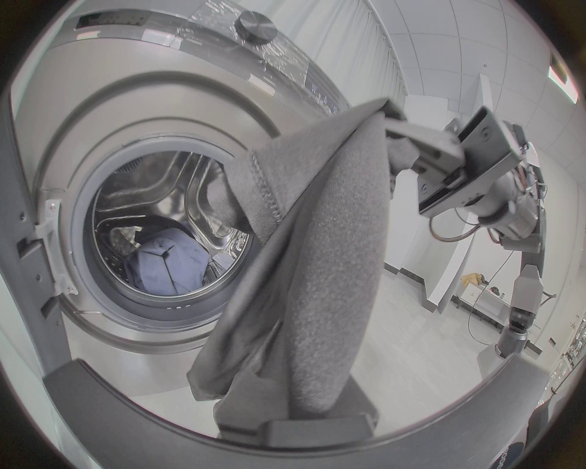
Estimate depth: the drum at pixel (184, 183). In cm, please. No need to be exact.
That's 38 cm.

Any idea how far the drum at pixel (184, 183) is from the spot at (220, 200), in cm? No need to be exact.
Approximately 40 cm.

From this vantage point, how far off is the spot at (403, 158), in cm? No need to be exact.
Roughly 8 cm from the viewpoint.

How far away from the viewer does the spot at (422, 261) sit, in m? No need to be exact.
It's roughly 1.93 m from the lens.

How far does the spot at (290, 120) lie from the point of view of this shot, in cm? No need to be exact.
About 22 cm from the camera.

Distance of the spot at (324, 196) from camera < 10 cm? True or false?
True

